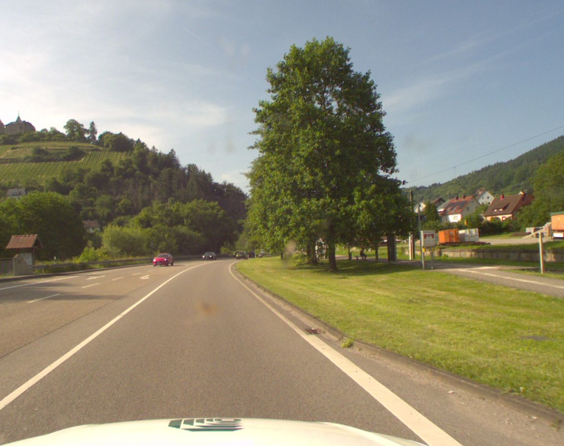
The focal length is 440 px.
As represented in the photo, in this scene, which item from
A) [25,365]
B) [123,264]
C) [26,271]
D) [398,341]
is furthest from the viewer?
[123,264]

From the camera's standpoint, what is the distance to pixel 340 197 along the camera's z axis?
27169 mm

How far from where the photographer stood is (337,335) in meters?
7.75

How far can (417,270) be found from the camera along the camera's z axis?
2484 cm

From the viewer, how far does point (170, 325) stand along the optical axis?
9.05m

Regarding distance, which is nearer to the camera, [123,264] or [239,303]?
[239,303]

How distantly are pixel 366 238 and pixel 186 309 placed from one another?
58.1ft

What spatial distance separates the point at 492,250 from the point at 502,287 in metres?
28.7

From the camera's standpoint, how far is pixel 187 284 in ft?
69.8

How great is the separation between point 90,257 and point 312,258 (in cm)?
2397

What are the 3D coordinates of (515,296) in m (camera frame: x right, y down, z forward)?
(5.86, 1.93, 12.84)

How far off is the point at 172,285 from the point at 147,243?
54.4 meters

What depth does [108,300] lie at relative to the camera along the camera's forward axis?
13.8 meters

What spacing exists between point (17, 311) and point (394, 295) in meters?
11.0

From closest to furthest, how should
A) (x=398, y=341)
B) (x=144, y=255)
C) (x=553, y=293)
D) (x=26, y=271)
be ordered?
(x=398, y=341), (x=553, y=293), (x=26, y=271), (x=144, y=255)

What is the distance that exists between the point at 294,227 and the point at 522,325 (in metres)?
17.3

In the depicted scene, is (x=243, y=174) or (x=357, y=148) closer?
(x=357, y=148)

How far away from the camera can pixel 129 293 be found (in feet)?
52.9

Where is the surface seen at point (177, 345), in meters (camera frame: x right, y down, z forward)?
(-1.76, 2.00, 7.06)

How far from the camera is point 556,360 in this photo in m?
6.18

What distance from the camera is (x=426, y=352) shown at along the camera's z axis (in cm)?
641

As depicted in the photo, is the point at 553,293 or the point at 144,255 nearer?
the point at 553,293

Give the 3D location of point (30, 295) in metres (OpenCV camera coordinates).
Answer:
(-9.67, 2.72, 15.46)
